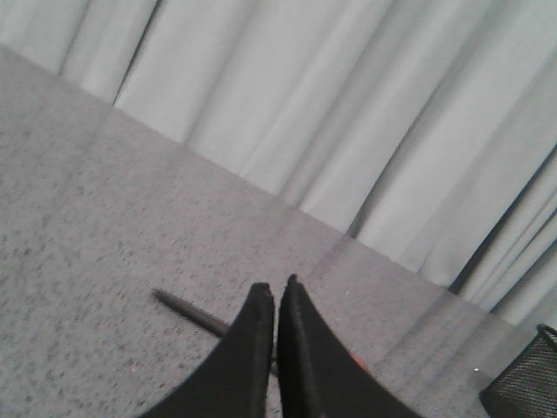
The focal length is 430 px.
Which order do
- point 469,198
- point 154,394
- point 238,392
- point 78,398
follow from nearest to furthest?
point 238,392, point 78,398, point 154,394, point 469,198

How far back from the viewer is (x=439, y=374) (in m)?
0.443

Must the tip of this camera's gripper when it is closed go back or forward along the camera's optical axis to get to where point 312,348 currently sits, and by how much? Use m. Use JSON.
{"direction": "back", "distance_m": 0.035}

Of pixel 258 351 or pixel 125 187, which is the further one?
pixel 125 187

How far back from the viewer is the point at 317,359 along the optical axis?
3.04 inches

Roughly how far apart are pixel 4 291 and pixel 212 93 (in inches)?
16.00

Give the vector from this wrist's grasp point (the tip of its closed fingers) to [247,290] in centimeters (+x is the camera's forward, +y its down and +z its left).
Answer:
(25.2, 5.2, 2.7)

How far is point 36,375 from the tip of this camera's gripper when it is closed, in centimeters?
14.9

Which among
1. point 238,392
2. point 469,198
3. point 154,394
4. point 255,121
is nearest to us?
point 238,392

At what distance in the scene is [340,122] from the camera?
24.53 inches

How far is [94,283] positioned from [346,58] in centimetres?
43.1

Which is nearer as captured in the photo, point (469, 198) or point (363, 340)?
point (363, 340)

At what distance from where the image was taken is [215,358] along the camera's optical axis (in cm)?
7.7

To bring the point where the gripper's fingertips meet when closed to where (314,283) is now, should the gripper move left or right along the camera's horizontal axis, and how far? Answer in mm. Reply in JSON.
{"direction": "right", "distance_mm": 38}

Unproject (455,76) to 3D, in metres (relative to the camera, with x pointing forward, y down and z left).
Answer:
(0.633, -0.169, -0.258)

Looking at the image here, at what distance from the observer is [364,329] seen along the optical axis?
1.420 ft

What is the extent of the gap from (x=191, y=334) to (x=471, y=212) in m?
0.597

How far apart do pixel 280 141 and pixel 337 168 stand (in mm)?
94

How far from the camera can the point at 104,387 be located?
0.215 metres

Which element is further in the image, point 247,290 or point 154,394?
point 247,290

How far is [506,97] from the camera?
61.8 cm

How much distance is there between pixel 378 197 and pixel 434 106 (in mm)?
159

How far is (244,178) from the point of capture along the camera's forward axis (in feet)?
2.022

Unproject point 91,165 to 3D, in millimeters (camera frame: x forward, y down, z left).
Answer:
(397, -24, 172)

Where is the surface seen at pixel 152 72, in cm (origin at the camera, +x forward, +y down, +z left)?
(54.5, -15.0, 16.0)

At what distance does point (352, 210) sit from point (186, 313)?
0.421m

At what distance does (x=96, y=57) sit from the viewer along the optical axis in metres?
0.532
